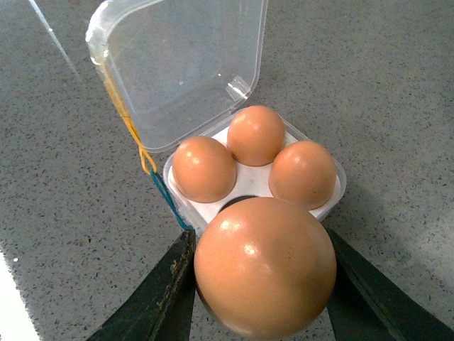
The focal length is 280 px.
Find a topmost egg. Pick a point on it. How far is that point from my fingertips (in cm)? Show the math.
Where the fingertips would meet: at (249, 237), depth ≈ 10.0 cm
Topmost egg: at (256, 135), depth ≈ 18.5 cm
Forward = object depth − fingertip depth = 18.5 − 10.0 = 8.5 cm
Right of the fingertips ≈ 1.1 cm
Down from the fingertips ≈ -4.8 cm
Distance = √(forward² + right² + down²) = √(8.5² + 1.1² + (-4.8)²) = 9.8 cm
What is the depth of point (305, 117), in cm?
27.0
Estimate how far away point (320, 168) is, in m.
0.170
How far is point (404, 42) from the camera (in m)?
0.328
